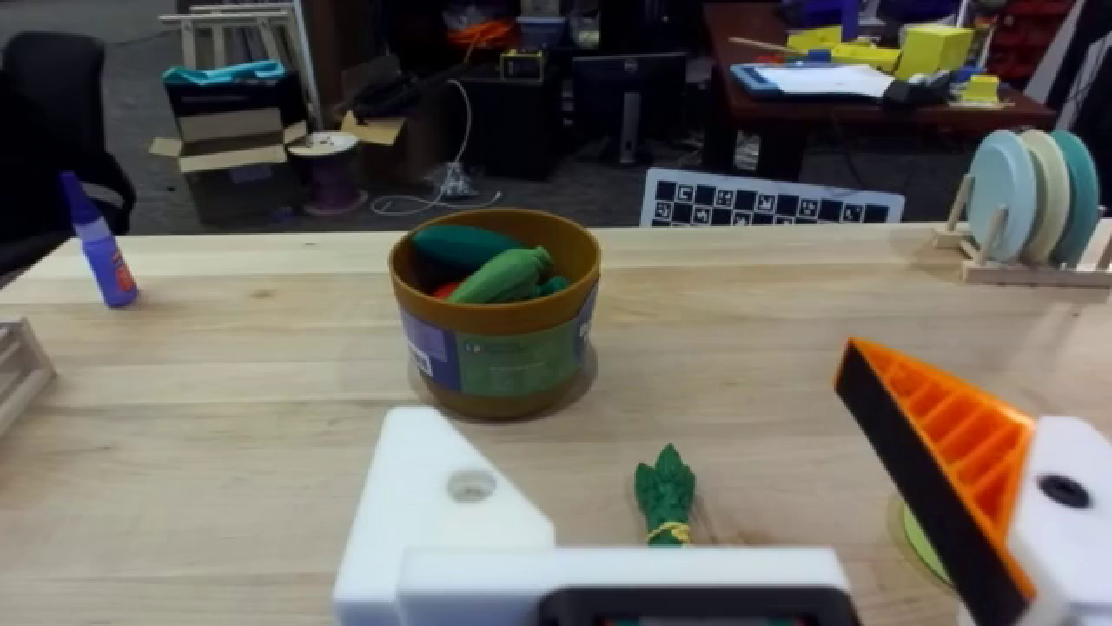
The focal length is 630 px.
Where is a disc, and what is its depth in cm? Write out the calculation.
Pixel: (1001, 167)
Edge pixels: (1000, 131), (1000, 261)
Apparent size = 261 - 131 = 130 px
Physical size ≈ 11.3 cm
Distance from the camera = focal length × physical size / apparent size = 630 × 11.3 / 130 = 54.8 cm
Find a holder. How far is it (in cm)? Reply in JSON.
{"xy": [982, 272], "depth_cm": 56.6}
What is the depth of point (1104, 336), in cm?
50.1
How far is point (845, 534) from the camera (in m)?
0.35
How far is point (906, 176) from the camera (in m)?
3.20
